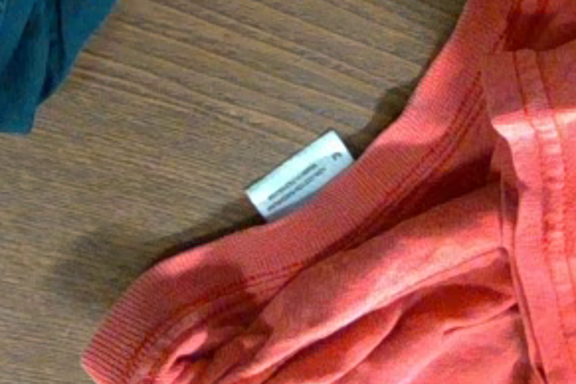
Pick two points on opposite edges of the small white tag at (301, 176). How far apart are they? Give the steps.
Physical size ≈ 3.3 cm
Edge pixels: (258, 207), (345, 146)
Apparent size = √((345 - 258)² + (207 - 146)²) = 106 px
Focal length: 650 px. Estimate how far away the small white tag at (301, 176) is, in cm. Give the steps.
Distance from the camera = focal length · physical size / apparent size = 650 · 3.3 / 106 = 20.2 cm
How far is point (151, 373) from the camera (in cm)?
18.6
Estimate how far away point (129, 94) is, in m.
0.183
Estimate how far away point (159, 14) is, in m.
0.179
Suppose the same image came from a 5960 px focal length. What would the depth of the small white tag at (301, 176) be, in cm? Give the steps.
Distance from the camera = focal length · physical size / apparent size = 5960 · 3.3 / 106 = 185.5 cm
